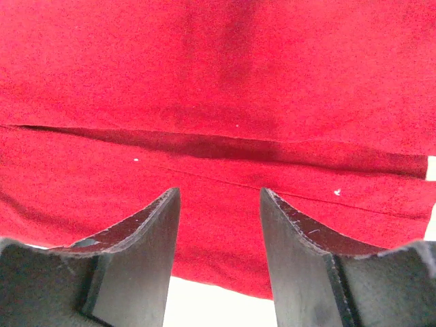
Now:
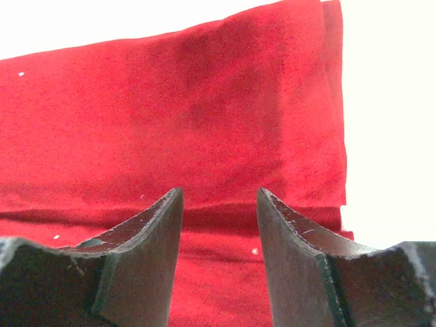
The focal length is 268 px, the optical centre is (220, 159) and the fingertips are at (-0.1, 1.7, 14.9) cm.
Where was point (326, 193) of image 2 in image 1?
[423, 142]
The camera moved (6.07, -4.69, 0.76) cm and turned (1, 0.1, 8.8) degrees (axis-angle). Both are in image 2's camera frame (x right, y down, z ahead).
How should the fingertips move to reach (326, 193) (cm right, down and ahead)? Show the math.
Match in image 1: (423, 142)
Lens distortion: small
With the camera's turn undone = (423, 142) rotated by (-1, -0.1, -8.8) degrees = (417, 116)
Disparity in x = 417 - 326 = 91 px
Pixels from centre = 417 - 220 = 197 px
Depth = (focal length * move right - pixels from centre * move ahead) / disparity = (268 * 6.07 - 197 * 0.76) / 91 = (1626.76 - 149.72) / 91 = 1477.04 / 91 = 16.2 cm
Right of the camera = (x - centre x) * depth / focal length = (326 - 220) * 16.2 / 268 = 6.4 cm
Down from the camera = (y - centre y) * depth / focal length = (193 - 159) * 16.2 / 268 = 2.1 cm
From the fingertips = (right, down, depth) - fingertips = (6.4, 2.1, 16.2) - (-0.1, 1.7, 14.9) = (6.5, 0.4, 1.3) cm
Is that point where the fingertips would close? no
